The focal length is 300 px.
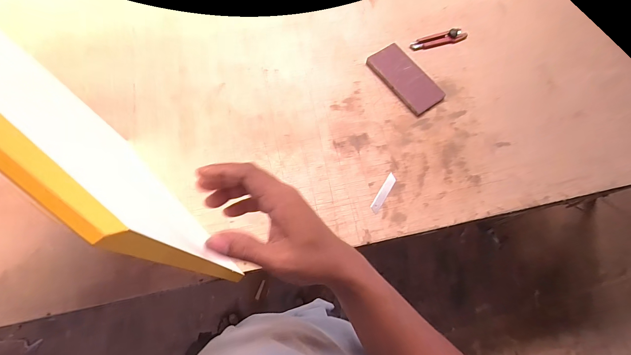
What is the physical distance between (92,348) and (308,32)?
1445 millimetres

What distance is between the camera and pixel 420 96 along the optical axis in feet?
2.287

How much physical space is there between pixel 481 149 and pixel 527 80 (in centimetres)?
23.8

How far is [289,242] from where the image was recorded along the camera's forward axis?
25.4 cm

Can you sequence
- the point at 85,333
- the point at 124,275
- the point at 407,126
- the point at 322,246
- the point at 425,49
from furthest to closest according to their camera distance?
the point at 85,333
the point at 425,49
the point at 407,126
the point at 124,275
the point at 322,246

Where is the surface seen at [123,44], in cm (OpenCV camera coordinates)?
(-48.9, -33.9, 76.5)

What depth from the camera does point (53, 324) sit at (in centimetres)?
123.2

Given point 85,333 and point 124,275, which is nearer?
point 124,275

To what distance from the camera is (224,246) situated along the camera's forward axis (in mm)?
246

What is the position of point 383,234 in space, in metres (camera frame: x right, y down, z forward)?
(0.135, 0.114, 0.597)

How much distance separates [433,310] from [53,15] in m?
1.663

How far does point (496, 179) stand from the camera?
2.077 feet

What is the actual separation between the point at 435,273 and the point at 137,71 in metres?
1.308

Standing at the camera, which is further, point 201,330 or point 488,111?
point 201,330

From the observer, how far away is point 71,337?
1211 millimetres

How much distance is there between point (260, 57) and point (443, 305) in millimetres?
1230

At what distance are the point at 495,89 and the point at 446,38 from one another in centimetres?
17.9

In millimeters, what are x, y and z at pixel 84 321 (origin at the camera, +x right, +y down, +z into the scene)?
(-943, 590, 1226)

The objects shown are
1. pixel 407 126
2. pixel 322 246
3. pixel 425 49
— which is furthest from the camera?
pixel 425 49

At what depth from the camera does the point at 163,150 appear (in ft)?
2.131

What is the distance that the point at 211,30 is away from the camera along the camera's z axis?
813 millimetres

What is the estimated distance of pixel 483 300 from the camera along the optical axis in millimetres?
1411

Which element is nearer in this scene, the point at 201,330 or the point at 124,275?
the point at 124,275
